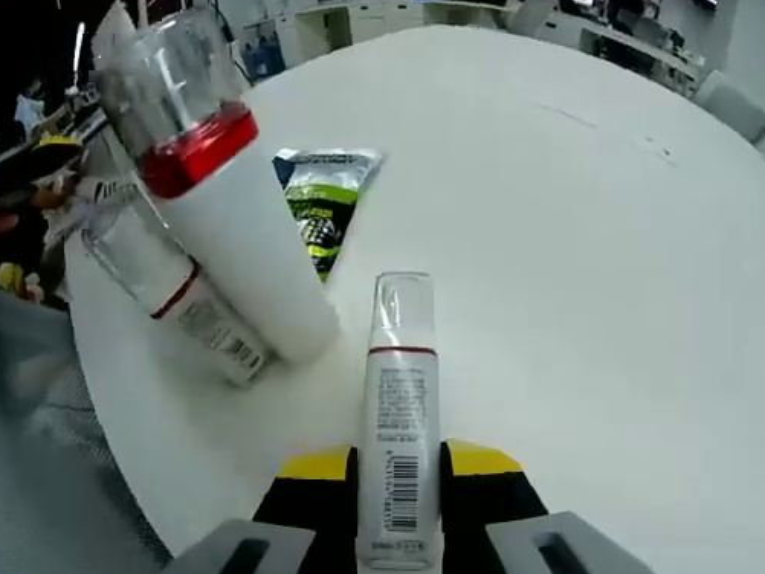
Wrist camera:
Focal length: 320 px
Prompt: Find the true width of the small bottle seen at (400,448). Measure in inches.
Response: 1.0 inches.

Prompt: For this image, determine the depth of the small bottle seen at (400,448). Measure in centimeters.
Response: 10.1 centimeters.

